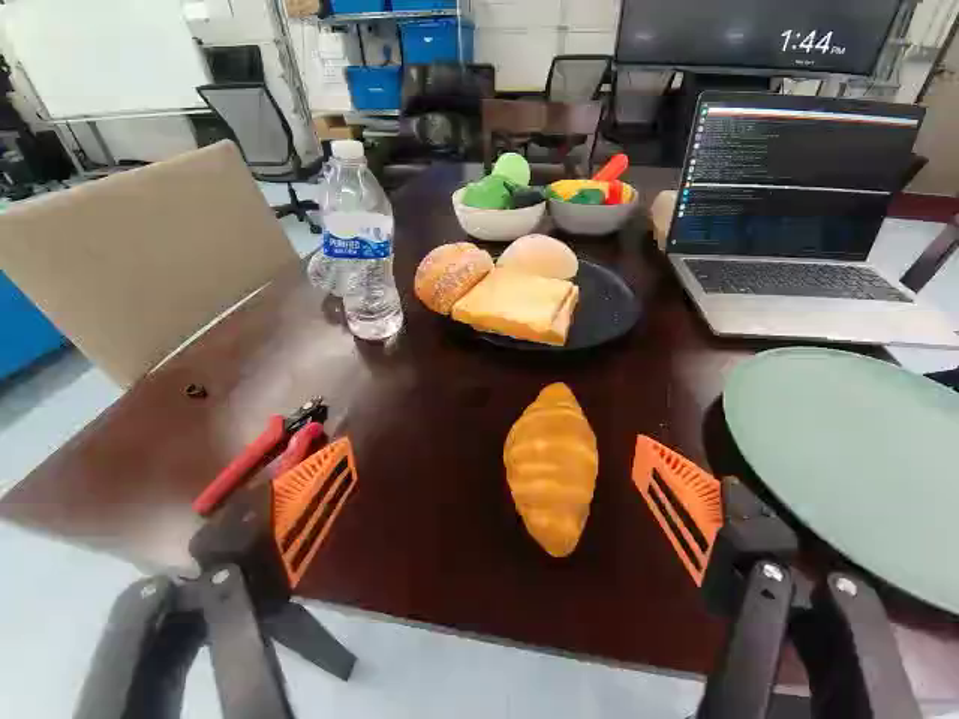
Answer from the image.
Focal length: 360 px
In image terms, the vertical direction the round black plate near column 607, row 310 must move to reach the croissant is down.
Pushing the croissant to the laptop moves it, in depth from the camera, farther
Pushing the round black plate near column 607, row 310 to the green plate near column 847, row 435 moves it, in depth from the camera, closer
For the green plate near column 847, row 435 versus the round black plate near column 607, row 310 in the camera frame, the vertical direction is down.
From the camera's view, relative to the laptop, the croissant is on the left.
Horizontal centring requires the green plate near column 847, row 435 to move toward the left.
